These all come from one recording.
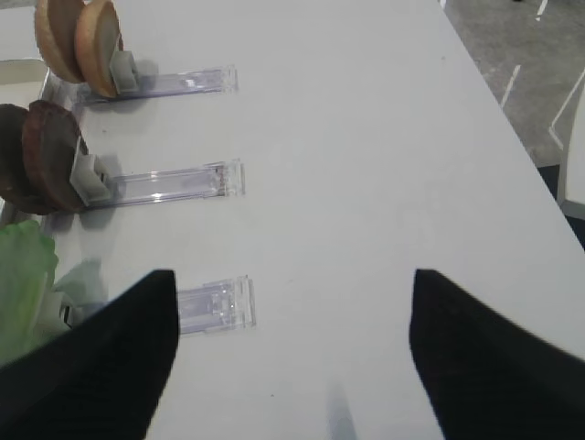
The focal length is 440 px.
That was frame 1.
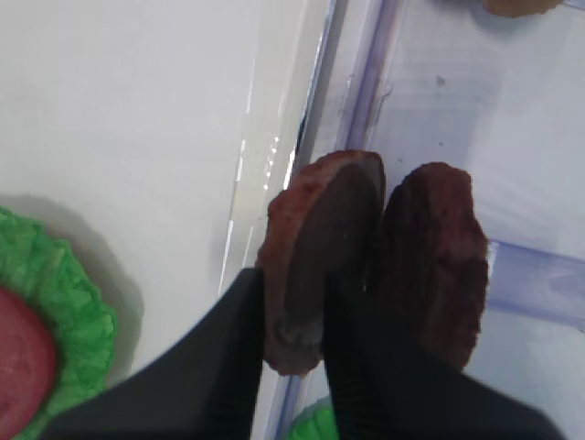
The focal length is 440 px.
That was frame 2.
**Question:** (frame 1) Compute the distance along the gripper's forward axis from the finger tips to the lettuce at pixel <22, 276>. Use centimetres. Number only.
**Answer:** 14.8

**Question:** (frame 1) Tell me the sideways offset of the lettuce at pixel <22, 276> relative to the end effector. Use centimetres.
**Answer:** left: 17.4

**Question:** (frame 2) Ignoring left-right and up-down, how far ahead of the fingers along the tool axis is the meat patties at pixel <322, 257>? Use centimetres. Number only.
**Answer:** 2.2

